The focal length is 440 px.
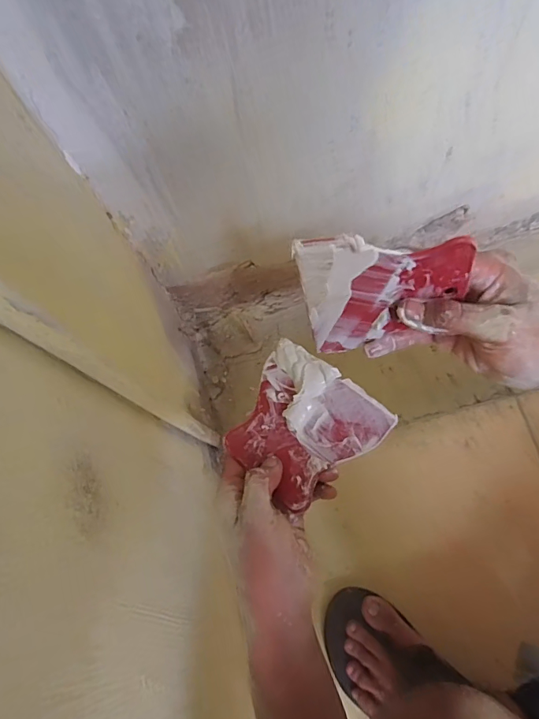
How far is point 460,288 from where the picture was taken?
0.303 meters

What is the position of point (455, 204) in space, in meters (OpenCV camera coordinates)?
(0.226, -0.188, 0.539)

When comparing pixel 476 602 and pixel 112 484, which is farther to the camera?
pixel 476 602

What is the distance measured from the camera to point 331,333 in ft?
1.158

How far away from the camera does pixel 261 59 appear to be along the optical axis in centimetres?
29.1

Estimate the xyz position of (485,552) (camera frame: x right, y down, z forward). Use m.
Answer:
(0.287, 0.256, 0.592)

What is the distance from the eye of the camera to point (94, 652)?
0.716ft

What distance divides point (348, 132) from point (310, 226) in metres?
0.117

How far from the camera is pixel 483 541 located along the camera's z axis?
1.954ft

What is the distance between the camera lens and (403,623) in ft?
1.799

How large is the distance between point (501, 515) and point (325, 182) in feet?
1.605

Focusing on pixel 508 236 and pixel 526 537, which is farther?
pixel 508 236

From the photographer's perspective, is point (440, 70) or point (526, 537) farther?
point (526, 537)

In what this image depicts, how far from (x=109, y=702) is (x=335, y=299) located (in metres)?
0.265

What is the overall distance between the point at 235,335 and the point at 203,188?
0.289 meters

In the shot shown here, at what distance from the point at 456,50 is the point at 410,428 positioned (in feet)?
1.454

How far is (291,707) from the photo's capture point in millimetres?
310

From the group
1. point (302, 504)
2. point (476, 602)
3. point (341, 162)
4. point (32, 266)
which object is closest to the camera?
point (32, 266)

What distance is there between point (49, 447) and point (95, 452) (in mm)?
52

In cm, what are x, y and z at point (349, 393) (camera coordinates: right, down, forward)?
(6.7, 2.8, 37.2)

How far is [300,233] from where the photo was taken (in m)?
0.483

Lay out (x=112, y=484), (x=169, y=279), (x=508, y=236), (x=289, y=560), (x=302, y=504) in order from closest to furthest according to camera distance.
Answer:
(x=112, y=484) → (x=289, y=560) → (x=302, y=504) → (x=169, y=279) → (x=508, y=236)

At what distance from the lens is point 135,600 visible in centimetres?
27.7
